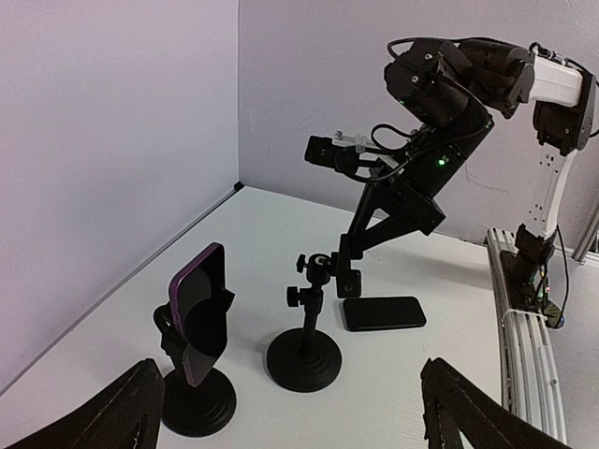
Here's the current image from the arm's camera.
Has the surface at (226, 379) got more than 60 centimeters of space between it and the camera?
Answer:
Nope.
Depth estimate for the surface at (233, 435), please. A rough figure will do.
Answer:
About 34 centimeters.
Need depth of the surface at (136, 18) from the camera. A rough figure will do.
Answer:
About 45 centimeters.
The surface at (372, 21) and the surface at (48, 51): which of them is farther from the lens?
Answer:
The surface at (372, 21).
What's the depth of the surface at (436, 87) in this frame? A rough figure will do.
Answer:
About 23 centimeters.
From where this photo was taken, how far away is the surface at (481, 94)? A rough figure will do.
Answer:
About 25 centimeters.
